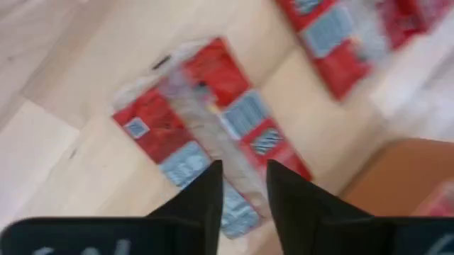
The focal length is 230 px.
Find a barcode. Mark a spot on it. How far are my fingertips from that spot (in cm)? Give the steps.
Where the fingertips would meet: pixel (249, 167), depth ≈ 10.9 cm
Barcode: pixel (330, 29), depth ≈ 18.9 cm
Ahead = object depth - fingertip depth = 18.9 - 10.9 = 8.0 cm
Right of the fingertips ≈ 7.5 cm
Down from the fingertips ≈ -10.1 cm
Distance = √(ahead² + right² + down²) = √(8.0² + 7.5² + (-10.1)²) = 14.9 cm
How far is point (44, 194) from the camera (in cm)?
17.4
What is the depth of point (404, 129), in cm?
24.3
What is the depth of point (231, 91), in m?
0.188
